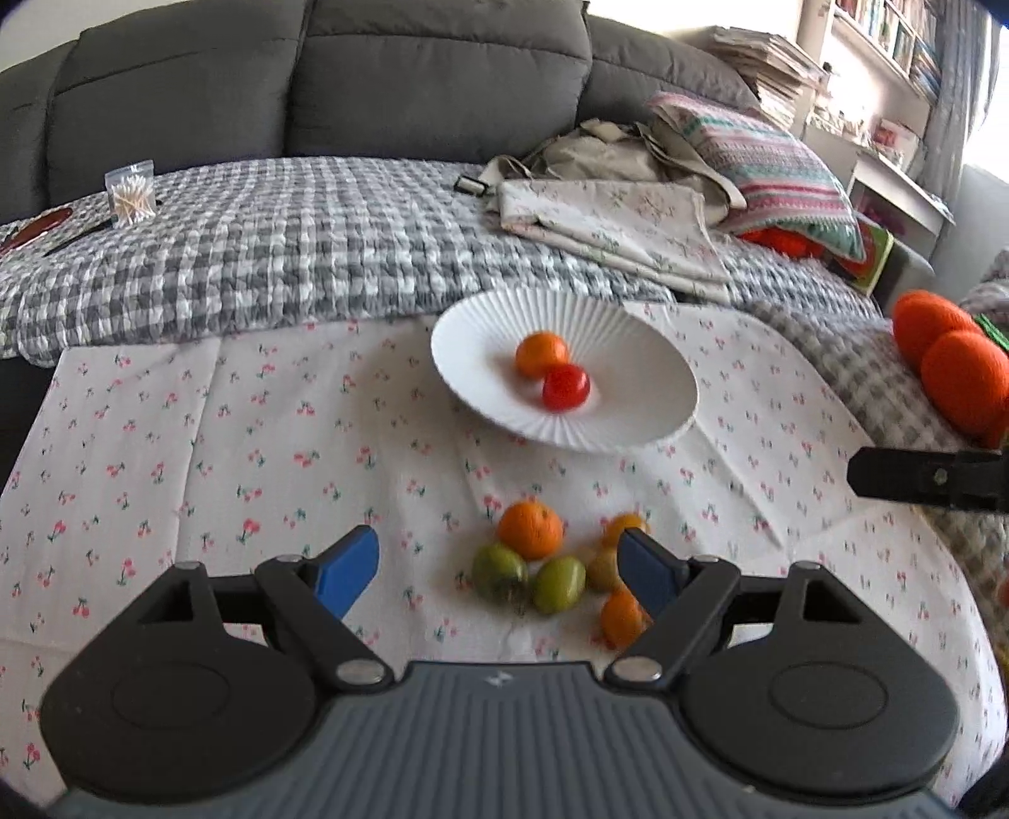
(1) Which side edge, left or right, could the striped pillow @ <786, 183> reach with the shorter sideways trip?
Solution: right
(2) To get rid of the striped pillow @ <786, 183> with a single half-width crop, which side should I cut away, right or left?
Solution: right
